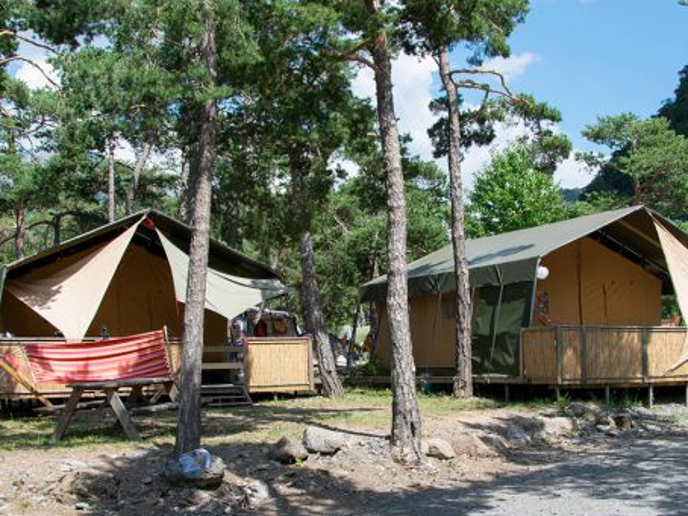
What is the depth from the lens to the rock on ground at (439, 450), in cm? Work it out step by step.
Edge pixels: (422, 444), (456, 453)
Real span across the line of sight ≈ 38.7 cm
Span in the image = √((456 − 422)² + (453 − 444)²) = 35 px
Focal length ≈ 890 px
Depth = focal length × real span / span in the image = 890 × 38.7 / 35 = 984.1 cm
